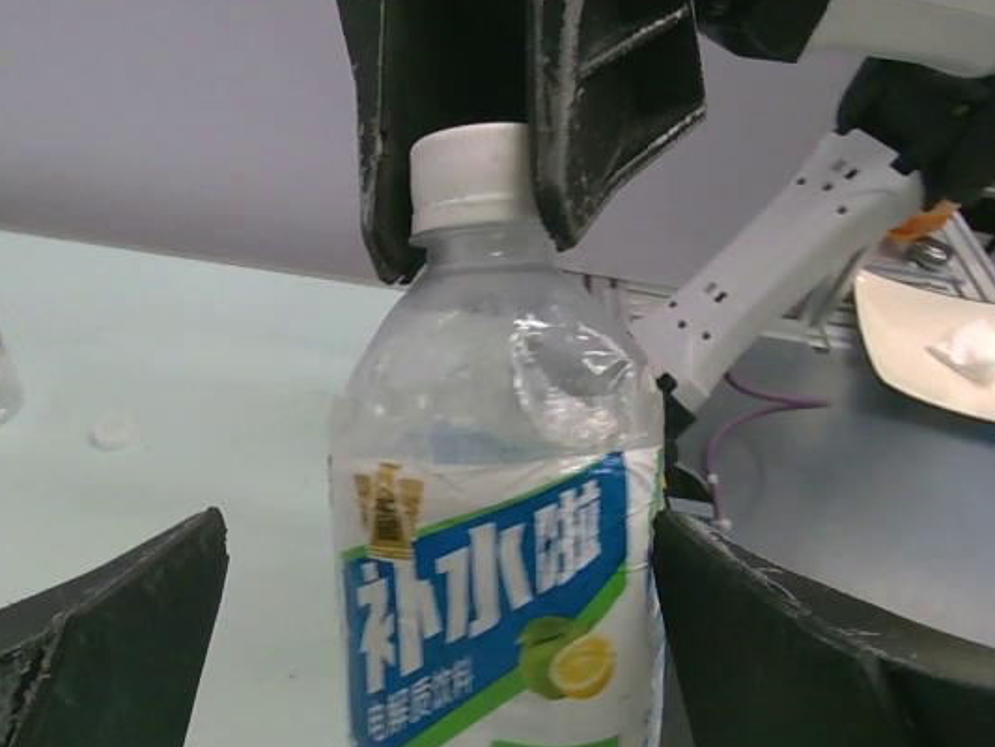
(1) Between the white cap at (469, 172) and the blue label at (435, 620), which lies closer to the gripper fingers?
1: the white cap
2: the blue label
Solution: 2
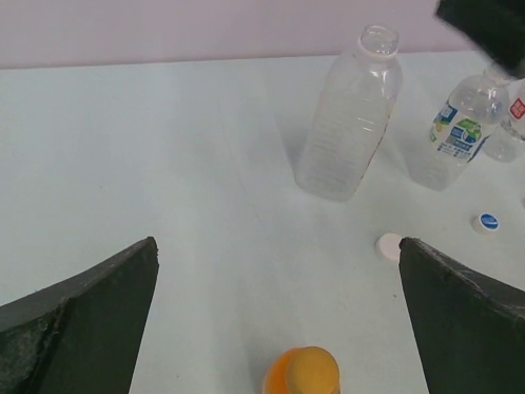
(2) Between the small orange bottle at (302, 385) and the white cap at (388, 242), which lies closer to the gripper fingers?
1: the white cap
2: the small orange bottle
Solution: 2
